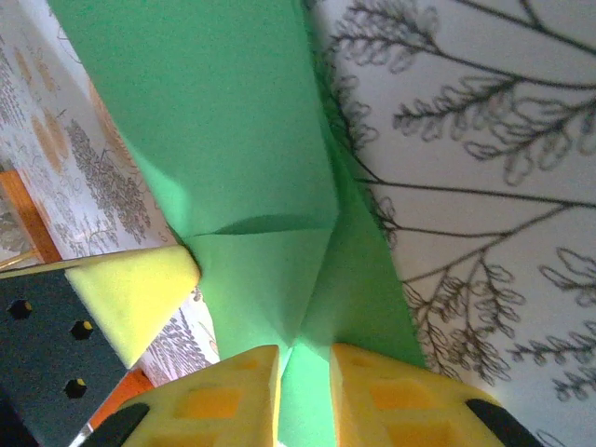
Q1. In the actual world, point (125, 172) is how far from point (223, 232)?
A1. Just about 2.9 in.

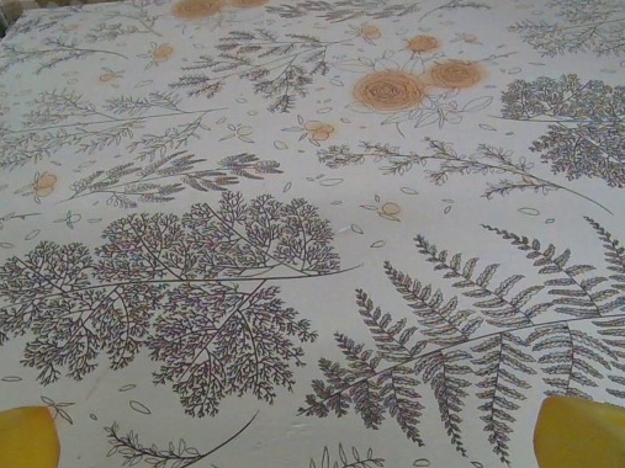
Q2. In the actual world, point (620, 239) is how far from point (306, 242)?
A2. Just about 5.1 in.

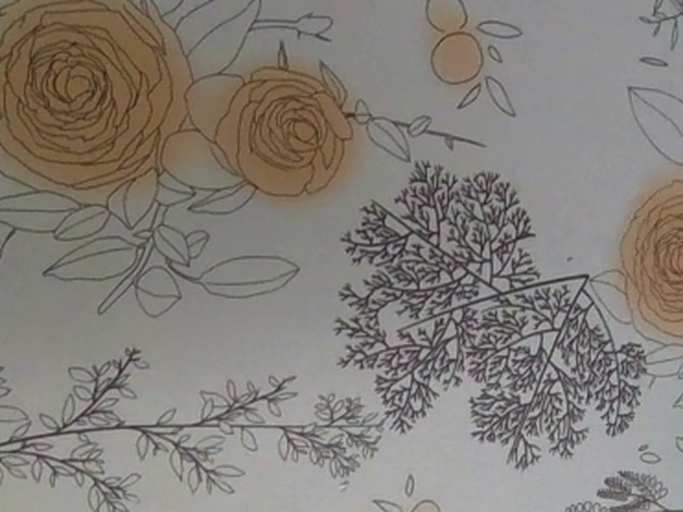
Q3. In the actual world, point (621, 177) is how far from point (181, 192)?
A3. Just about 4.1 in.

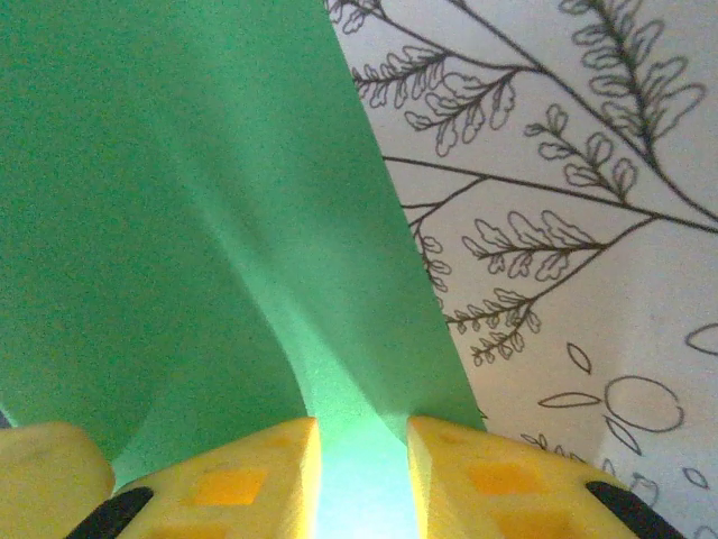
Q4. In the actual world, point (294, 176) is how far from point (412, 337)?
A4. Just about 1.4 in.

